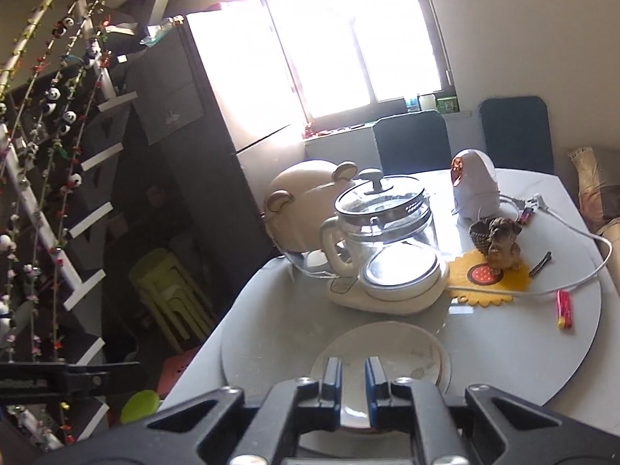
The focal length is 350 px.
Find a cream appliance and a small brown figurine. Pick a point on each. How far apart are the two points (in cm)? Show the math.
Cream appliance: pixel (380, 243), depth ≈ 51.6 cm
Small brown figurine: pixel (504, 254), depth ≈ 57.9 cm
Gap in the image plane ≈ 23.1 cm
Depth gap = 57.9 - 51.6 = 6.3 cm
Straight-line distance = sqrt(gap in the image plane^2 + depth gap^2) = sqrt(23.1^2 + 6.3^2) = 23.9 cm
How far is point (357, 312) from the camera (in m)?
0.65
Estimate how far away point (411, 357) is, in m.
0.48
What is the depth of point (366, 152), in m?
1.78
